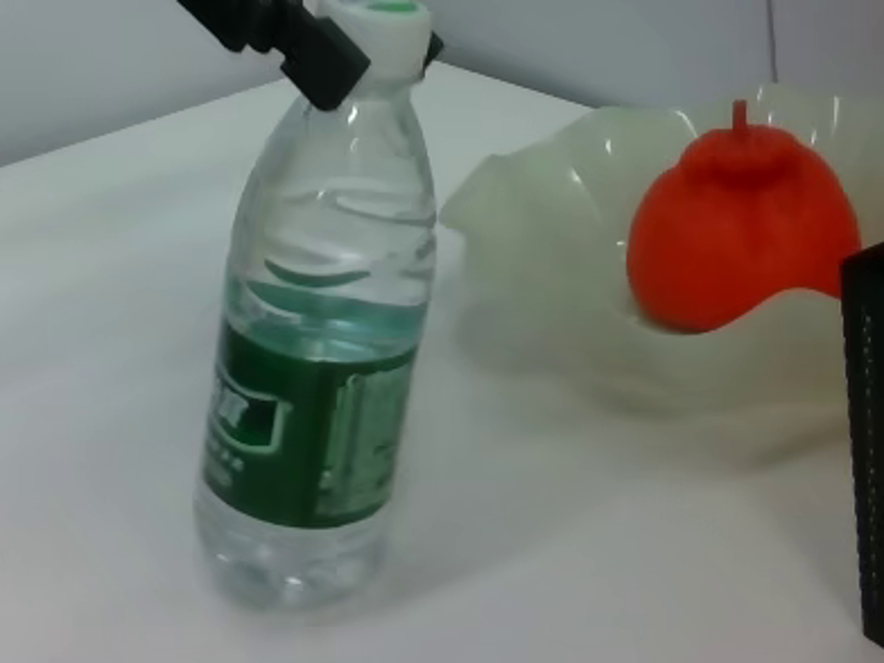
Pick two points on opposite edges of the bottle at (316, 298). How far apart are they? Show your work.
Real size ≈ 5.8 cm
Edge pixels: (226, 282), (424, 319)
Apparent size = sqrt((424 - 226)^2 + (319 - 282)^2) = 201 px
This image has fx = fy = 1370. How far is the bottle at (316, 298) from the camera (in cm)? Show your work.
Distance from the camera = focal length * real size / apparent size = 1370 * 5.8 / 201 = 39.5 cm
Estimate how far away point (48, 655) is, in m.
0.42
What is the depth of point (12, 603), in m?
0.45
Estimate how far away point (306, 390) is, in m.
0.39
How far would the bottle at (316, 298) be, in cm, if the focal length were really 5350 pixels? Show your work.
Distance from the camera = focal length * real size / apparent size = 5350 * 5.8 / 201 = 154.4 cm
